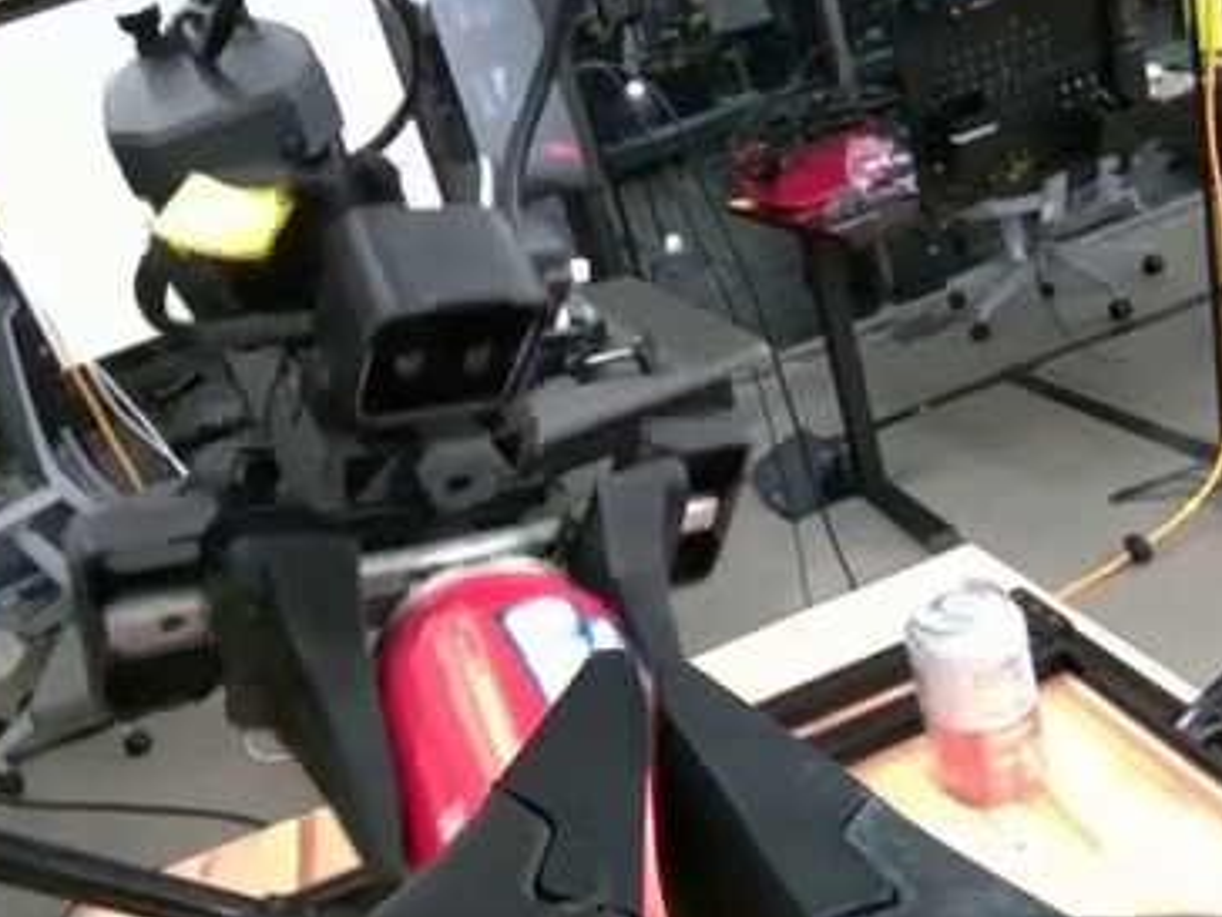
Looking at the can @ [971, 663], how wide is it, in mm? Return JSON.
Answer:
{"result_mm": 62}
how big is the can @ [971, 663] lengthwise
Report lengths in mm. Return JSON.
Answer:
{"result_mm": 129}
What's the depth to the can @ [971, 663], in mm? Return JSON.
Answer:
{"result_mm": 601}
